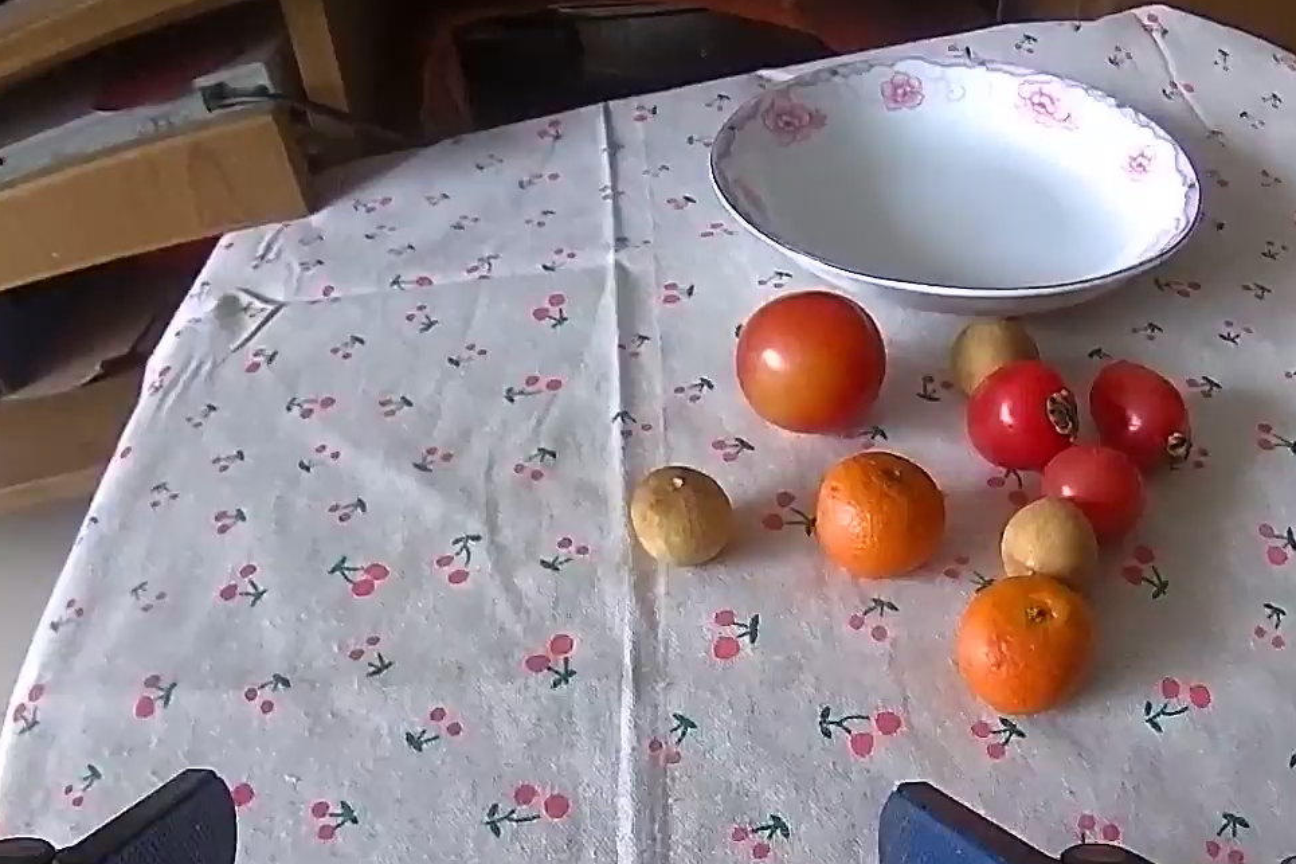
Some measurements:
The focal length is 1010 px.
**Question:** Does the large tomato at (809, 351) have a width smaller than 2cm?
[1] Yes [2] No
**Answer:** 2

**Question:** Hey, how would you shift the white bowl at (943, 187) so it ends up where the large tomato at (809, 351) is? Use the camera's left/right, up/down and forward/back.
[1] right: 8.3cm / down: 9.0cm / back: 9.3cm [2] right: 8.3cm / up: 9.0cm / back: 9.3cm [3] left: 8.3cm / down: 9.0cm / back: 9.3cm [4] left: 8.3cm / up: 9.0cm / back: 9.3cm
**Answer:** 3

